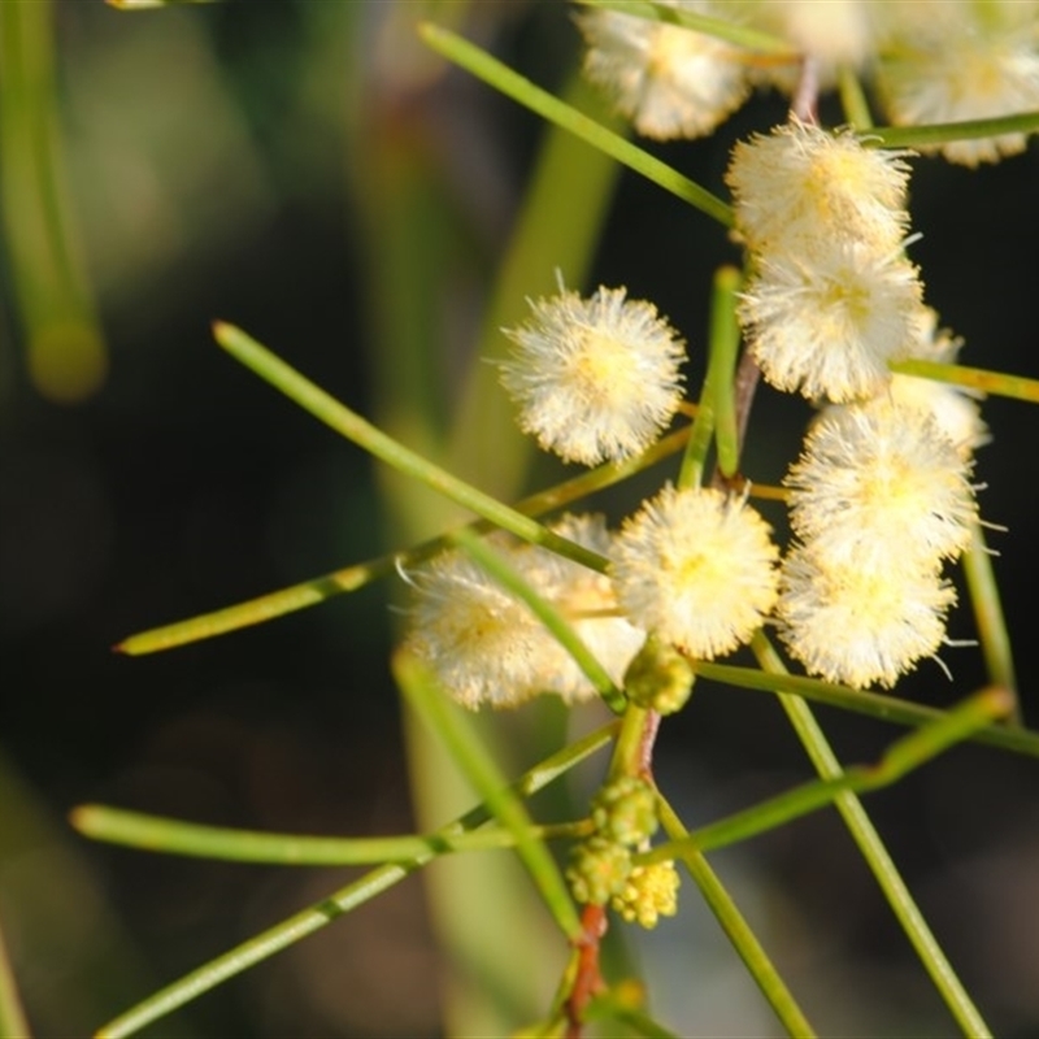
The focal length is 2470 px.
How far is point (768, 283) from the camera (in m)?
0.114
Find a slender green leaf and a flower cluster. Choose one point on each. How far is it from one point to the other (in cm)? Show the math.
Slender green leaf: at (378, 566), depth ≈ 11.4 cm
Flower cluster: at (863, 535), depth ≈ 11.3 cm
Gap across the image ≈ 2.2 cm
Depth gap = 11.4 − 11.3 = 0.1 cm
Distance = √(gap across the image² + depth gap²) = √(2.2² + 0.1²) = 2.2 cm
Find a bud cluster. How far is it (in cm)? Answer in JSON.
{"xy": [616, 851], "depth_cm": 10.4}
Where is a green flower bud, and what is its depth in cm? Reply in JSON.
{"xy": [659, 678], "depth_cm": 10.5}
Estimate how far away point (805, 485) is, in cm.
11.4
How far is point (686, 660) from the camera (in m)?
0.108
